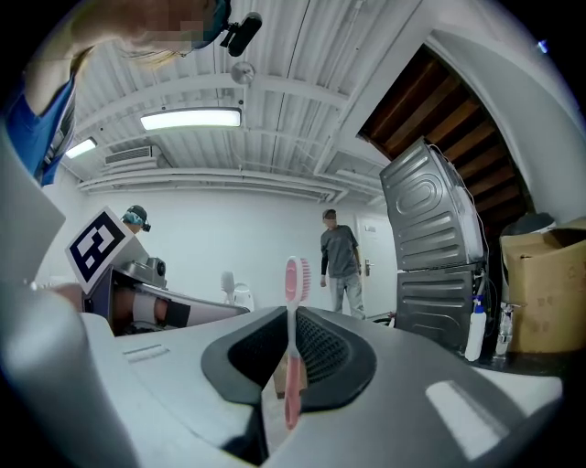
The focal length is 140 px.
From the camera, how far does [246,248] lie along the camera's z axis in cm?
210.3

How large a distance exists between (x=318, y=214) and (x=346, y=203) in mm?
721

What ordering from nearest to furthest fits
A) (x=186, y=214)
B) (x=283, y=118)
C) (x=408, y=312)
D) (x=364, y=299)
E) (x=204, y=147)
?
(x=408, y=312) < (x=283, y=118) < (x=204, y=147) < (x=186, y=214) < (x=364, y=299)

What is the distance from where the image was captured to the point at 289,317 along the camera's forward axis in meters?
0.097

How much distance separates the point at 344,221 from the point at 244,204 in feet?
6.206

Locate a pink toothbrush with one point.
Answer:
(295, 279)

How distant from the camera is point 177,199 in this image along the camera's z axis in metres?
2.027

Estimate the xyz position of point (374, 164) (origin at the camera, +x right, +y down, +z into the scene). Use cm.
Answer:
(132.6, -118.6, 193.7)

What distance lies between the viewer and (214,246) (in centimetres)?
200.3

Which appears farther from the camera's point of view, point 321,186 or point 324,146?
point 321,186

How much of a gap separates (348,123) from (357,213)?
183.8cm

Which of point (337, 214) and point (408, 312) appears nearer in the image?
point (408, 312)

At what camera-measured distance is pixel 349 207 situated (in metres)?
2.683

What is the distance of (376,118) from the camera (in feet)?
3.789

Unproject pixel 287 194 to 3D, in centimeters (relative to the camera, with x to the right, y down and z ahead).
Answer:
(-11.7, -78.2, 246.3)

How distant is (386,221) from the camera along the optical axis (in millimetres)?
2802

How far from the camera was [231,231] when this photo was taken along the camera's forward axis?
210.9 cm

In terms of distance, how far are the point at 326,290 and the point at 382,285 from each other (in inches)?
48.28
